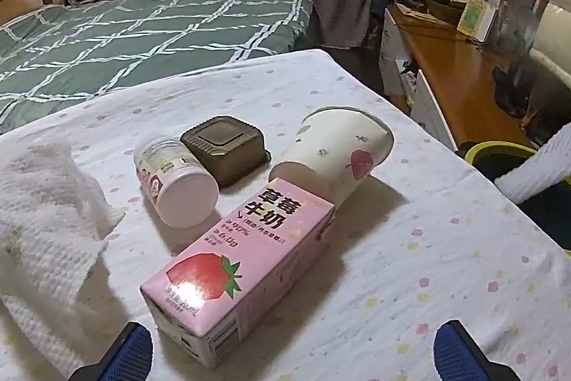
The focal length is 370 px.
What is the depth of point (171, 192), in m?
0.241
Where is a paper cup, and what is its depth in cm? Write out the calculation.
Location: (340, 142)
Opposite edges: (298, 132), (365, 175)
Span in pixels = sqrt((365 - 298)^2 + (175 - 132)^2) = 80 px
Real span ≈ 6.0 cm
Distance = focal length * real span / span in pixels = 370 * 6.0 / 80 = 27.8 cm
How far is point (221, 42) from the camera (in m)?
1.062
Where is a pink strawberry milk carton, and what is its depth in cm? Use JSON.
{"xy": [209, 298], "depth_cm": 18.0}
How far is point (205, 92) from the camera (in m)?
0.406
